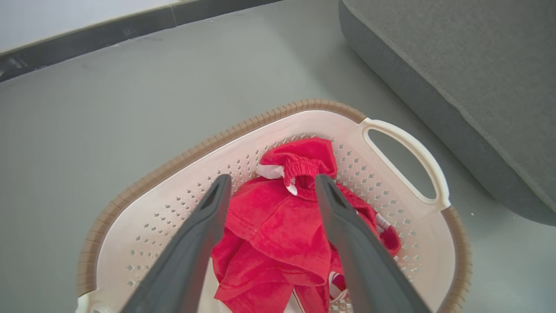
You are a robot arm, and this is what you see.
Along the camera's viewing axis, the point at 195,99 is 42.2 cm out.
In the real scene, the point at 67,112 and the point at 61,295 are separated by 32.0 cm, point to point.
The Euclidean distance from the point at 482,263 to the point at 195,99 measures 60.9 cm.
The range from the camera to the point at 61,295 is 27.2 cm.
